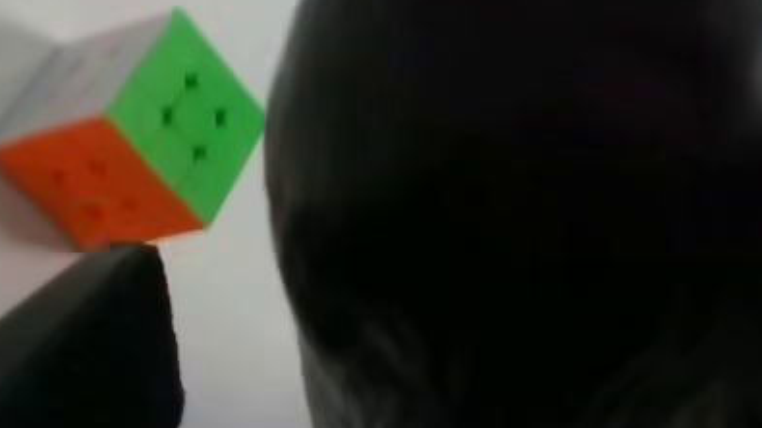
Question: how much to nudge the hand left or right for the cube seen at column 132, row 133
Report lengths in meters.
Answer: Left 0.128 m

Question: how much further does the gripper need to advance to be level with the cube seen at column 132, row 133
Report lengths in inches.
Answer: 8.8 in

